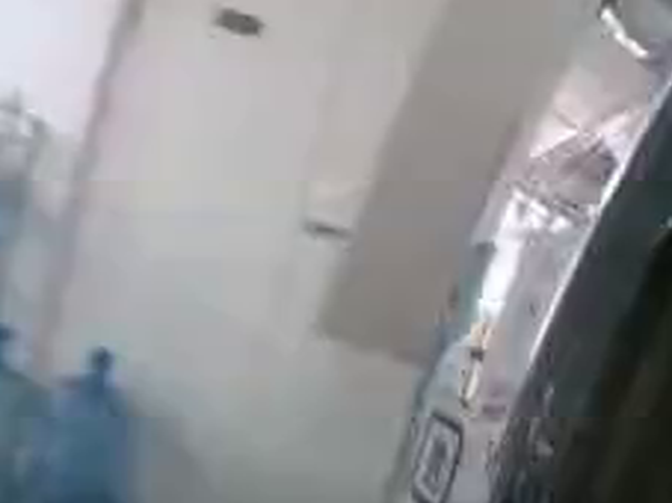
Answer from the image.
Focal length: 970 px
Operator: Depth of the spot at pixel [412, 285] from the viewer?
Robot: 4.6 ft.
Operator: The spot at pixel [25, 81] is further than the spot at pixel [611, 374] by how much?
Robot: Around 9.4 ft deeper.
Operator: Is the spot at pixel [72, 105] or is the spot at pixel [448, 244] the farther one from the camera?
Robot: Looks like the spot at pixel [72, 105].
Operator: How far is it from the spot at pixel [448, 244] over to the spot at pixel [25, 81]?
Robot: Estimated: 6.8 ft.
